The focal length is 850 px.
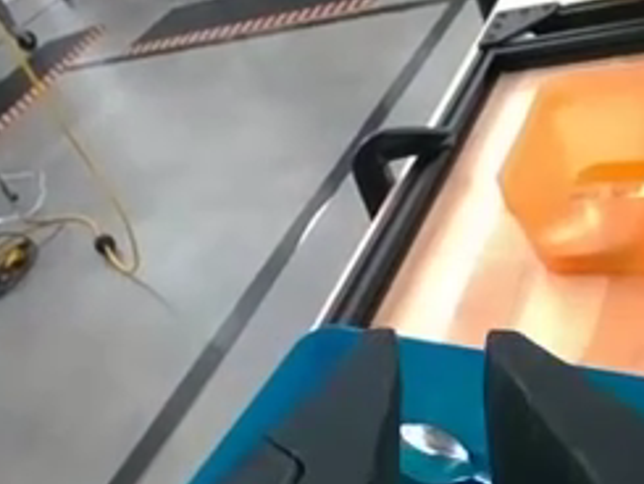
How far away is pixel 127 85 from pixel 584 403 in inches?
155.03

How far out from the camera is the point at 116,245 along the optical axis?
2.680m

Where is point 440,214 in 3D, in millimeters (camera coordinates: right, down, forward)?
(82, -19, 587)

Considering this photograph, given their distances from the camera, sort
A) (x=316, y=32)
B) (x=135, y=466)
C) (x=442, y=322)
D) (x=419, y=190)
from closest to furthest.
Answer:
1. (x=442, y=322)
2. (x=419, y=190)
3. (x=135, y=466)
4. (x=316, y=32)

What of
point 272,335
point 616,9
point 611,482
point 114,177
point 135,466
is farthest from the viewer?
point 114,177

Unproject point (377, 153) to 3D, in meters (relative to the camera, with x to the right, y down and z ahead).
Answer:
(0.042, -0.066, 0.633)

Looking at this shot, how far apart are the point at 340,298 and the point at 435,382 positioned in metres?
0.127

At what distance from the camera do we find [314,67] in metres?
3.187

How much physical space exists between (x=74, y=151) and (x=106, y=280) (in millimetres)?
1092

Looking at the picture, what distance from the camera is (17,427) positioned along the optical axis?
7.049 ft

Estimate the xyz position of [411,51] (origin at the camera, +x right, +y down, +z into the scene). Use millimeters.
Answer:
(314, -665, 2942)

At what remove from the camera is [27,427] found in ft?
6.983

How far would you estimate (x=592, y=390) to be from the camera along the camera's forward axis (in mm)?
85

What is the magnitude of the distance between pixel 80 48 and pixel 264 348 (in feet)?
10.191

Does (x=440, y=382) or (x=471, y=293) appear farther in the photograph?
(x=471, y=293)

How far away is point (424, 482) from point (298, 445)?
0.356 metres

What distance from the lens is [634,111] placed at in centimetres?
53.1

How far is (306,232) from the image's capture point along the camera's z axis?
7.635 ft

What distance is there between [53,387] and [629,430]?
2291mm

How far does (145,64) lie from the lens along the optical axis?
3981 millimetres

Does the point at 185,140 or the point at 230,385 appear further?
the point at 185,140

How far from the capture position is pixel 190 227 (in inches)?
102.59

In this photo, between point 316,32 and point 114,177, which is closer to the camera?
point 114,177
